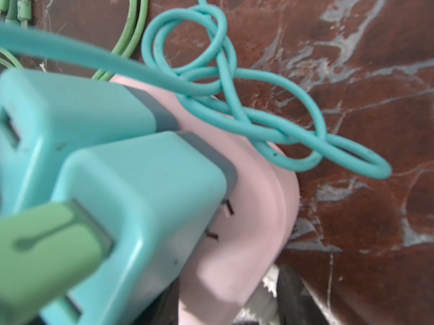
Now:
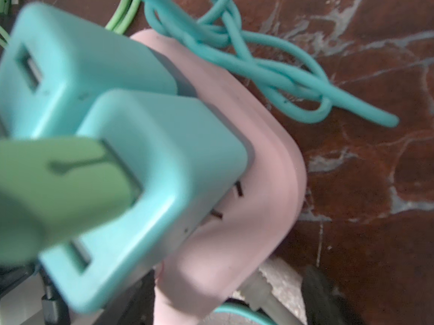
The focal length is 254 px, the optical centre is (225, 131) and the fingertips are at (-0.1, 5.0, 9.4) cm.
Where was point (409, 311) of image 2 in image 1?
out of view
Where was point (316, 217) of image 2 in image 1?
[326, 247]
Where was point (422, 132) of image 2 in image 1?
out of view
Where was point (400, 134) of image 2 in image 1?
[411, 164]
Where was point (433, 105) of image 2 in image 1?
out of view
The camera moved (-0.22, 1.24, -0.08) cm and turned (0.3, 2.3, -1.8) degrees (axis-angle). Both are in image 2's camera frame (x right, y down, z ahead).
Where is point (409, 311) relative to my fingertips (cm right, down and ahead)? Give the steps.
Same point in image 1: out of view, so can't triangulate
Depth ≈ 9.1 cm
Right of the camera ≈ 6.7 cm
Down from the camera ≈ 6.1 cm
Offset = (right, down, depth) - fingertips = (6.7, 6.1, 9.1) - (-0.1, 5.0, 9.4) = (6.8, 1.1, -0.3) cm
Between the fingers? no
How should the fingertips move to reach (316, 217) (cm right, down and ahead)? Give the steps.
Same point in image 1: (326, 247)
Lens distortion: small
Without the rotation = (326, 247) rotated by (-0.3, -2.3, 1.8) degrees = (311, 250)
Shift in y = 250 - 217 = 33 px
Pixels from centre = 250 - 131 = 119 px
Depth = (focal length * move down - pixels from centre * move ahead) / shift = (254 * 1.24 - 119 * (-0.08)) / 33 = (314.96 - (-9.52)) / 33 = 324.48 / 33 = 9.8 cm
Right of the camera ≈ 3.6 cm
Down from the camera ≈ 3.1 cm
Offset = (right, down, depth) - fingertips = (3.6, 3.1, 9.8) - (-0.1, 5.0, 9.4) = (3.7, -1.9, 0.4) cm
Between the fingers? maybe
